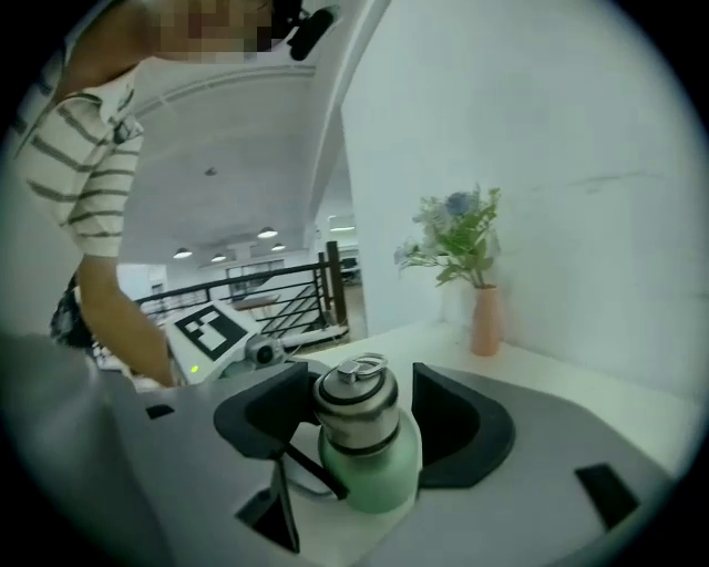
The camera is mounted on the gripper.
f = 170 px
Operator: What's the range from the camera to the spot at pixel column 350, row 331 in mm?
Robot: around 2525 millimeters
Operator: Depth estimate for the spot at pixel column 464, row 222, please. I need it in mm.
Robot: around 196 millimeters
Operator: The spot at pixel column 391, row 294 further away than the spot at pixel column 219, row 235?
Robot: no
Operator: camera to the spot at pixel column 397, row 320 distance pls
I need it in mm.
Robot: around 702 millimeters
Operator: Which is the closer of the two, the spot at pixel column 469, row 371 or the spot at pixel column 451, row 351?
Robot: the spot at pixel column 469, row 371
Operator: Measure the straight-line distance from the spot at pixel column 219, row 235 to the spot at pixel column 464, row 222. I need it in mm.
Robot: around 5931 millimeters
